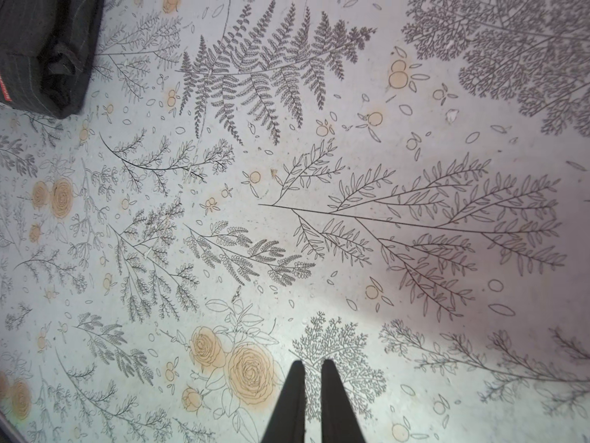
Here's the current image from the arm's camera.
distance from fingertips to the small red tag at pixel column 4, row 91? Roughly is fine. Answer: About 15 inches
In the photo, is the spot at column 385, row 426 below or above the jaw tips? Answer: Below
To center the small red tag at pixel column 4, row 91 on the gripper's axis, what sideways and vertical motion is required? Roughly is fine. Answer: Left 12 inches and up 3 inches
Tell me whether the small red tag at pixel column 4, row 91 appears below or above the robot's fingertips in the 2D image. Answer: Above
